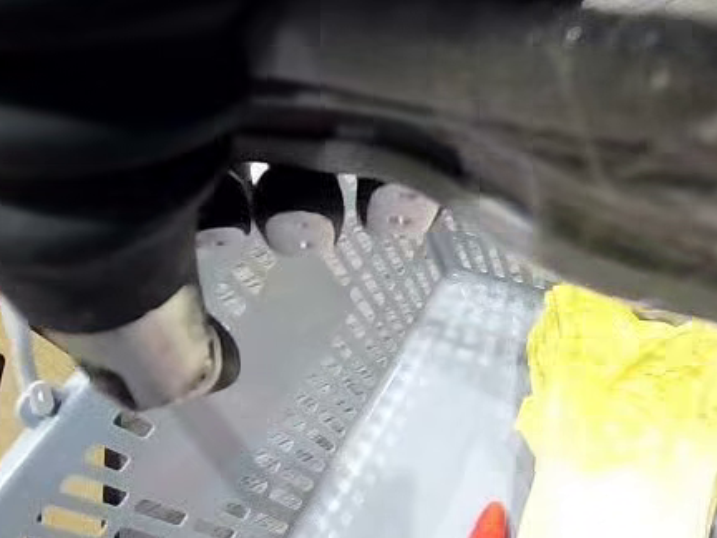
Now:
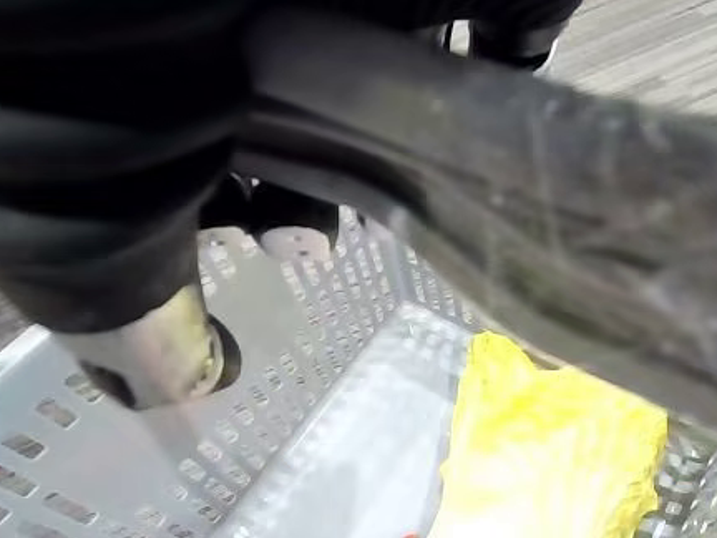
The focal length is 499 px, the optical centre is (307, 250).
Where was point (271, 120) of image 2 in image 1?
on the gripper
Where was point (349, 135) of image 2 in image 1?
on the gripper
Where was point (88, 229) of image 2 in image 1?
on the gripper
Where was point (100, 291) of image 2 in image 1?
on the gripper
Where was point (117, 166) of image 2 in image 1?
on the gripper
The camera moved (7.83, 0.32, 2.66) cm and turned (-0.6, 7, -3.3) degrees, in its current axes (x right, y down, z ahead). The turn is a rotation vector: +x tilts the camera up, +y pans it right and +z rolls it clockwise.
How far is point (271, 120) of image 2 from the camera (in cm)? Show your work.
Same point in image 1: it moves with the camera, so can't triangulate
Estimated depth ~ 6.8 cm
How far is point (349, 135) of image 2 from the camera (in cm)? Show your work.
Same point in image 1: it moves with the camera, so can't triangulate
Estimated depth ~ 6.4 cm
